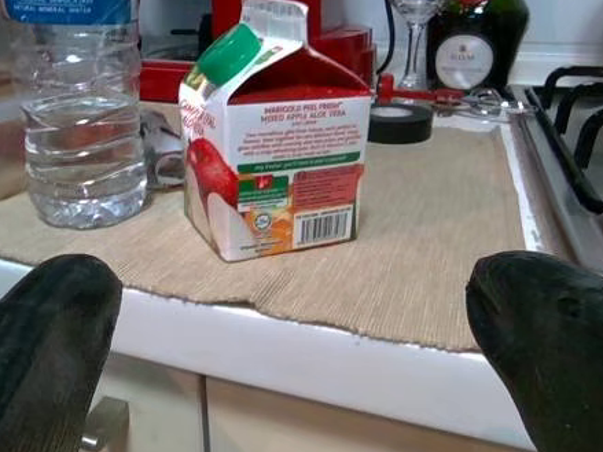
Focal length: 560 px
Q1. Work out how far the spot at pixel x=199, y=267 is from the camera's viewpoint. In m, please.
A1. 0.242

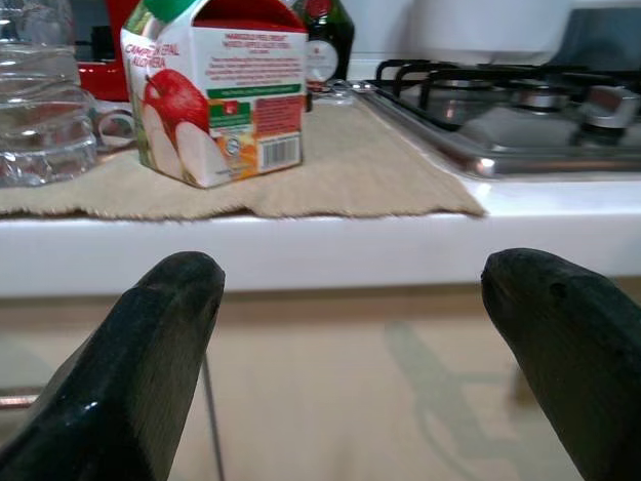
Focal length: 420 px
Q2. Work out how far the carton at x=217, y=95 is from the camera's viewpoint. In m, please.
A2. 0.183

